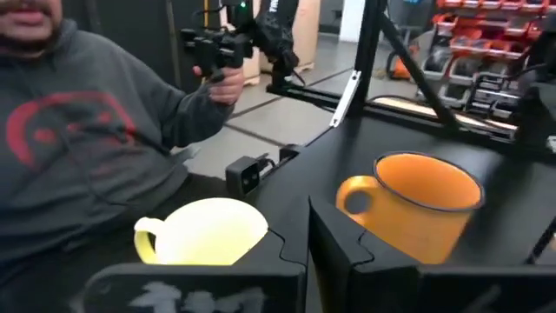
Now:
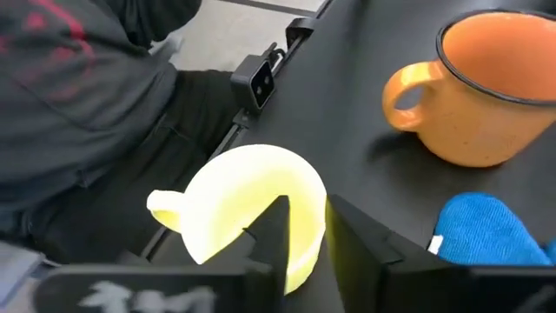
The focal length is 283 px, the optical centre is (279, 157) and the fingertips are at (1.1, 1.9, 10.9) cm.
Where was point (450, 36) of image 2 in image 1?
[382, 164]
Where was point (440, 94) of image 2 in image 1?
[375, 200]
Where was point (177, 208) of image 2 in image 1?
[157, 233]
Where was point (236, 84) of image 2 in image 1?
[229, 172]
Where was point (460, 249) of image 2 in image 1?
out of view
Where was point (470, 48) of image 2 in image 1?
[396, 174]
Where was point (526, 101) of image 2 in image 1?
[437, 208]
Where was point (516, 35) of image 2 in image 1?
[425, 169]
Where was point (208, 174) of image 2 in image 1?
[189, 212]
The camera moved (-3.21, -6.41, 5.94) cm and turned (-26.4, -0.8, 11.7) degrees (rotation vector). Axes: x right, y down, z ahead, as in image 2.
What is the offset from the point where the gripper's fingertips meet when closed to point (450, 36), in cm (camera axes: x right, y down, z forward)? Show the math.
Match in image 1: (382, 164)
Lens distortion: small
Without the rotation = (382, 164) rotated by (26.4, 0.8, -11.7) degrees = (384, 0)
Shift in x = 384 - 450 = -66 px
Pixels from centre = 384 - 279 = 105 px
Depth = (focal length × move right - pixels from centre × move ahead) / shift = (283 × (-3.21) - 105 × 5.94) / (-66) = (-908.43 - 623.7) / (-66) = -1532.13 / (-66) = 23.2 cm
Right of the camera ≈ 14.2 cm
Down from the camera ≈ -10.0 cm
Offset = (right, down, depth) - fingertips = (14.2, -10.0, 23.2) - (1.1, 1.9, 10.9) = (13.1, -11.9, 12.3) cm
Between the fingers? no
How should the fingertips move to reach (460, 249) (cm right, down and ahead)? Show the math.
Match in image 1: out of view, so can't triangulate
Depth ≈ 21.5 cm
Right of the camera ≈ 14.0 cm
Down from the camera ≈ 7.1 cm
Offset = (right, down, depth) - fingertips = (14.0, 7.1, 21.5) - (1.1, 1.9, 10.9) = (12.9, 5.2, 10.6) cm
Between the fingers? no
